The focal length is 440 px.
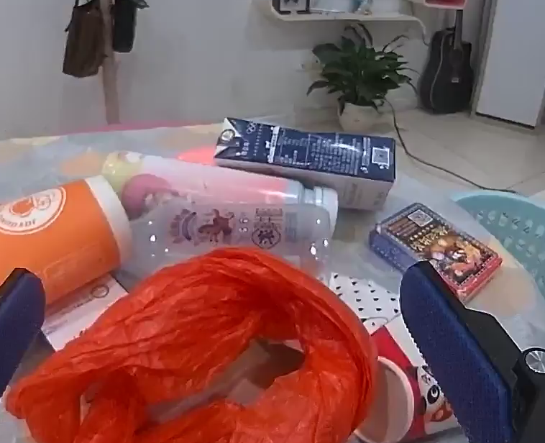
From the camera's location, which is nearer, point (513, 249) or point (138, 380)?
point (138, 380)

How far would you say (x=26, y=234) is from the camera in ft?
0.633

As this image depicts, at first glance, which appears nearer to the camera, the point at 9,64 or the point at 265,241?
the point at 265,241

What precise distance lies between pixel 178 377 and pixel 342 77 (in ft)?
6.543

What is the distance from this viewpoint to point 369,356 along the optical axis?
176 mm

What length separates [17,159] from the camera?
15.11 inches

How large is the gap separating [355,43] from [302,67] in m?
0.304

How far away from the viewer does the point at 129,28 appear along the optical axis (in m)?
1.354

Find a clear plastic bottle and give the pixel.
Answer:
(232, 221)

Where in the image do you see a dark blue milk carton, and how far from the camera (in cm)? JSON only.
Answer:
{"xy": [308, 160], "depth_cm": 30.5}

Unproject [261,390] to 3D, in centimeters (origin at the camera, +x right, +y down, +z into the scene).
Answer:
(-0.4, 9.3, 22.9)

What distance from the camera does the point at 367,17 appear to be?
1.963m

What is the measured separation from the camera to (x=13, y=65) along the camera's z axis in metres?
1.453

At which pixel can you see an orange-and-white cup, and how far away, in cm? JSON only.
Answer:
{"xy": [24, 254], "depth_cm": 18.8}

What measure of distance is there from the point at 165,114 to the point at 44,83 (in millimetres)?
558

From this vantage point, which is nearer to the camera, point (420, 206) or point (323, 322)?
point (323, 322)

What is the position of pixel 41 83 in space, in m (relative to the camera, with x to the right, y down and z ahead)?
(-0.930, -0.533, 1.546)

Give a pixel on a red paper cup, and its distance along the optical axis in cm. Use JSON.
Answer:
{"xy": [405, 398], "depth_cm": 17.9}

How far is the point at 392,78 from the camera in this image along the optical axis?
200.8 cm

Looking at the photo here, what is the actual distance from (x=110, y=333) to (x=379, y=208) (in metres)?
0.235

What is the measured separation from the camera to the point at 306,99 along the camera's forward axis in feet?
7.144

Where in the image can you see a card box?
(437, 251)

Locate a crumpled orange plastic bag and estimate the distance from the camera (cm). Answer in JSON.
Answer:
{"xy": [196, 405], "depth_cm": 17.5}
